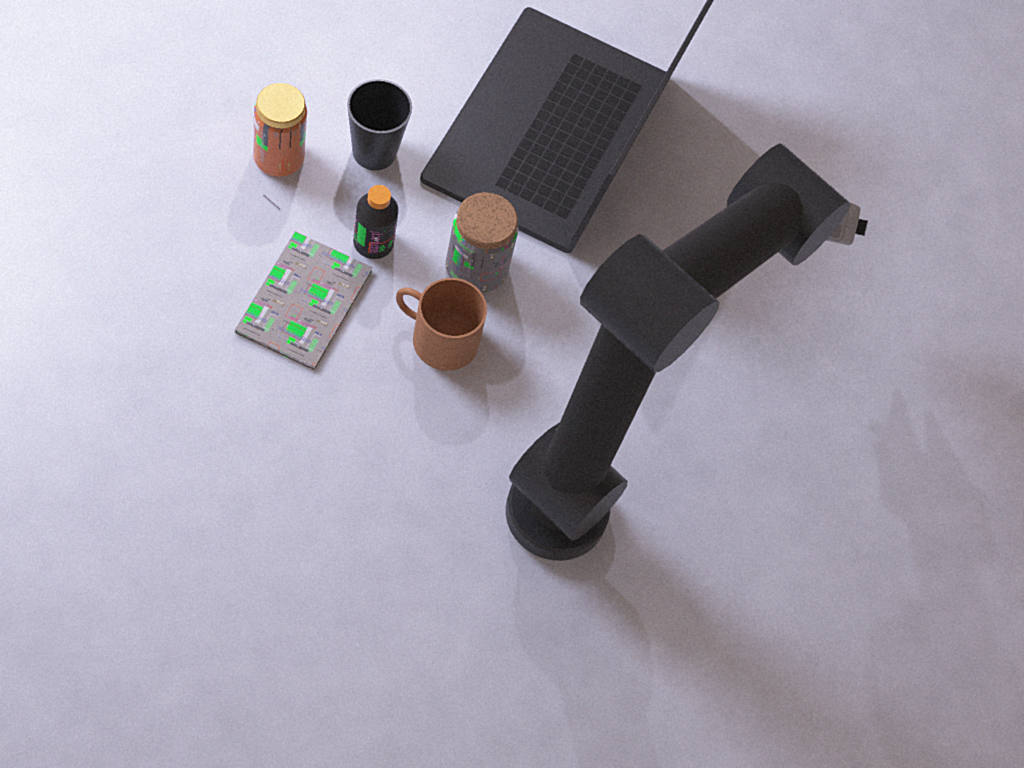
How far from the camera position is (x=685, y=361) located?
268.4 cm

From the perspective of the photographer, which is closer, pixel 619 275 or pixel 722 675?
pixel 619 275

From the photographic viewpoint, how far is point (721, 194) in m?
2.816

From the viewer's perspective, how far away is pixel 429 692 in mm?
2427

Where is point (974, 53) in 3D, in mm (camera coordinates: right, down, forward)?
(704, -503, 2991)

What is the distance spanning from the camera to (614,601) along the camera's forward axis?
8.244 ft

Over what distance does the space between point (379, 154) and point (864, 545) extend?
0.846m

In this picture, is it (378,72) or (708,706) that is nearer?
(708,706)

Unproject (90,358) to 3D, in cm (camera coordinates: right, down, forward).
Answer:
(-55.2, -3.3, 257.3)

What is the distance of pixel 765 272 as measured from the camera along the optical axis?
2766mm

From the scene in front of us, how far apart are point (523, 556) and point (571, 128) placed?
66.1cm

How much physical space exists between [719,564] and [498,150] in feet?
2.220

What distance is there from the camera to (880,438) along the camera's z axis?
2669mm

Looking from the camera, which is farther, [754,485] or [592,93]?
[592,93]

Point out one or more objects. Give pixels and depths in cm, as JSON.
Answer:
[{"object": "jar", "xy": [279, 129], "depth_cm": 263.1}, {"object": "bottle", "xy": [375, 223], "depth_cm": 261.6}]

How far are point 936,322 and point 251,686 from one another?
1.086 meters

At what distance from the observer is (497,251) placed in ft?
8.509

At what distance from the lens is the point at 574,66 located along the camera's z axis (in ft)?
9.410
